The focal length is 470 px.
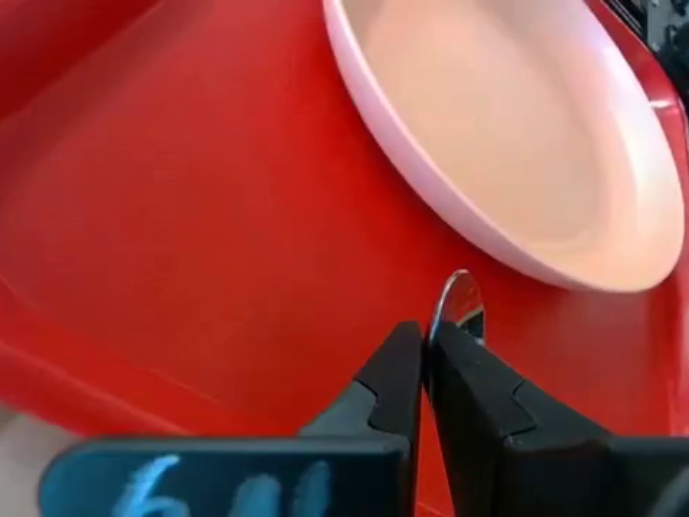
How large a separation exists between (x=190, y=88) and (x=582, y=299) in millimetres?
211

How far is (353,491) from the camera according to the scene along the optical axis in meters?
0.036

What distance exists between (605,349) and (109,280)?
228 millimetres

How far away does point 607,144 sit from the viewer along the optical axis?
0.295 meters

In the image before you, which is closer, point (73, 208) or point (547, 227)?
point (73, 208)

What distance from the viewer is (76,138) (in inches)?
5.71

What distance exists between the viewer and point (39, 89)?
144 millimetres

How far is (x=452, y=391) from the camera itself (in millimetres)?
79

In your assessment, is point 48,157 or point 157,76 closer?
point 48,157

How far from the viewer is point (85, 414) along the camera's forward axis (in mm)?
106

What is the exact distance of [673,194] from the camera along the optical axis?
0.862 ft

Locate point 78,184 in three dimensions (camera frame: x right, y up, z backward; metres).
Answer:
(-0.076, 0.021, -0.140)

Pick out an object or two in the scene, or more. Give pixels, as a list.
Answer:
- silver bowl (458, 299)

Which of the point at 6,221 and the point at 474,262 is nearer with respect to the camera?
the point at 6,221

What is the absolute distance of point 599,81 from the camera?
0.307 m

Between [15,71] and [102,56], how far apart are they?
29 millimetres

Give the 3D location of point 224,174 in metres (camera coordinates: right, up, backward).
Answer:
(-0.041, 0.029, -0.165)

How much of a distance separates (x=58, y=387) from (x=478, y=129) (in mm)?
218
